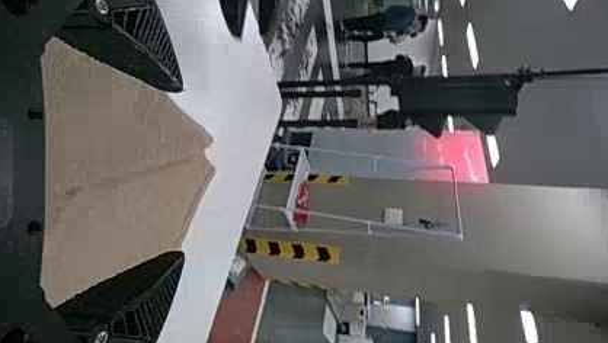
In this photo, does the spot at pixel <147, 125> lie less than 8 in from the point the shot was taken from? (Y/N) N
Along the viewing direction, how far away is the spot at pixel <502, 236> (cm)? 206.3 cm
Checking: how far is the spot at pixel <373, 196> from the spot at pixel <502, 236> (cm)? 90.3 cm
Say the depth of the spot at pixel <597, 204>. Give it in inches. 81.9 in
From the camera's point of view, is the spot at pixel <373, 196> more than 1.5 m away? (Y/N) Y
